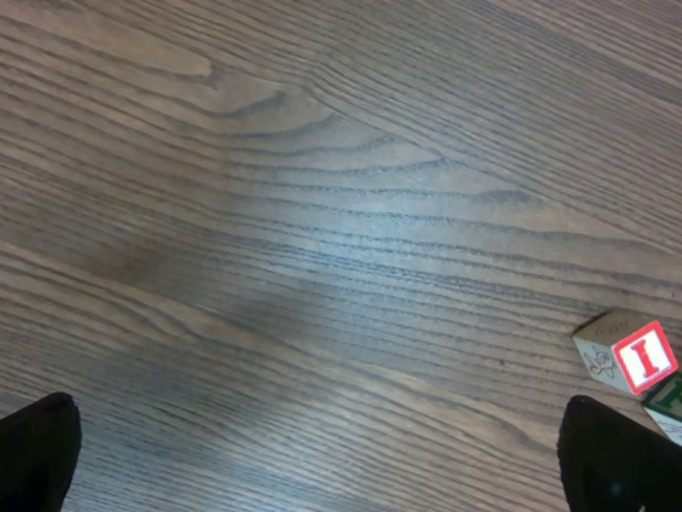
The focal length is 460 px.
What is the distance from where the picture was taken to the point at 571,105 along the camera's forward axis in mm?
271

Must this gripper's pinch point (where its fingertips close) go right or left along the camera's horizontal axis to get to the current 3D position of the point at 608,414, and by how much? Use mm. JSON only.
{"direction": "right", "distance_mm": 55}

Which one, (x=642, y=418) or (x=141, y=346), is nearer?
(x=141, y=346)

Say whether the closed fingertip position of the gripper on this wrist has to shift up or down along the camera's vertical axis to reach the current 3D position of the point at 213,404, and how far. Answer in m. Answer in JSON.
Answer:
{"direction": "down", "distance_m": 0.044}

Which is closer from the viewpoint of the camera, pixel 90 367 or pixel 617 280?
pixel 90 367

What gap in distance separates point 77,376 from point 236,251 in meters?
0.102

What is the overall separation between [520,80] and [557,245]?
0.096 metres

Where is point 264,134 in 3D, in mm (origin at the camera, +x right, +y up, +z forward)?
(-40, 63, 239)

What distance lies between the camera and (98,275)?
225mm

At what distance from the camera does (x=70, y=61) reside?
0.221 m

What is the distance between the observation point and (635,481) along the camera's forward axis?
0.244 ft

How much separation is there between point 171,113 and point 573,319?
0.250 metres

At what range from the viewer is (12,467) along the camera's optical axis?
0.070 metres

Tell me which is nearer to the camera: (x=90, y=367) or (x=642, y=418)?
(x=90, y=367)

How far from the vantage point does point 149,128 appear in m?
0.228

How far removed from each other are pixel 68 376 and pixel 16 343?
0.030 meters

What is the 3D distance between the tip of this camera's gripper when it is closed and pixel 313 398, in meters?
0.158

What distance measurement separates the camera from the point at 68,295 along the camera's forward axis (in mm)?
223

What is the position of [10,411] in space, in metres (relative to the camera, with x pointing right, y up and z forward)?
(-0.166, -0.078, 0.219)

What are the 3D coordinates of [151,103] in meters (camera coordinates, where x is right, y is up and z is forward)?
(-0.097, 0.078, 0.228)

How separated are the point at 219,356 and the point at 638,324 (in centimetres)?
22.1

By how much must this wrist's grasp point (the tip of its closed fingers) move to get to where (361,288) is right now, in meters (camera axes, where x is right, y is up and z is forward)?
(0.017, 0.017, 0.156)

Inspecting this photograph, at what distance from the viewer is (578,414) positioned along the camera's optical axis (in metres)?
0.090

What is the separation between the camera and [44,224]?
0.220 m

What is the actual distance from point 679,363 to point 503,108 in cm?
18.6
